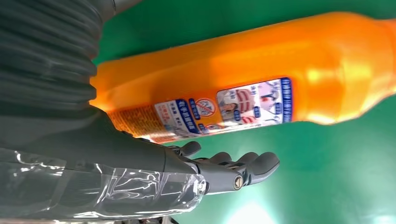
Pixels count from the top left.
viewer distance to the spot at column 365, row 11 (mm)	157
